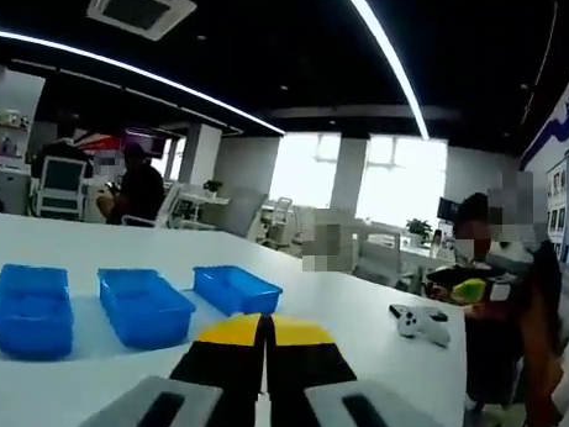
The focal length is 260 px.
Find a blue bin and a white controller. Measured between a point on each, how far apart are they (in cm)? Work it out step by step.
Blue bin: pixel (245, 298), depth ≈ 43.8 cm
White controller: pixel (415, 321), depth ≈ 44.3 cm
Offset across the image ≈ 37.2 cm
Depth offset = 44.3 - 43.8 = 0.5 cm
Distance = sqrt(offset across the image^2 + depth offset^2) = sqrt(37.2^2 + 0.5^2) = 37.2 cm
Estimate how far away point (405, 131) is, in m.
4.251
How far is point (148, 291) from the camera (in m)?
0.457
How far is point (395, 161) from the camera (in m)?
4.414
